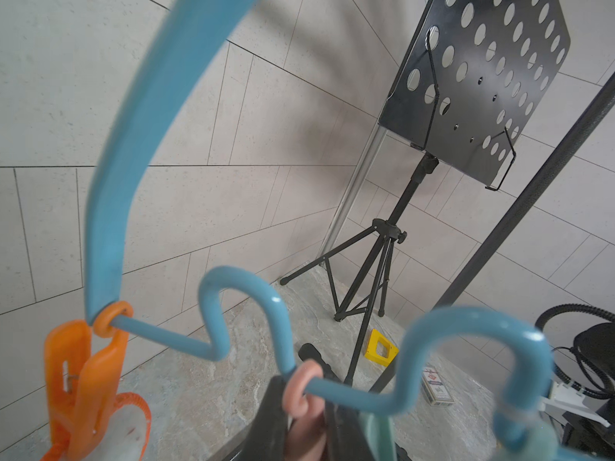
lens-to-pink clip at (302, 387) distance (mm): 72
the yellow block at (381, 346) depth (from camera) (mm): 642
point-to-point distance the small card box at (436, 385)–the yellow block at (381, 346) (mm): 150
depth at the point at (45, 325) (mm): 267
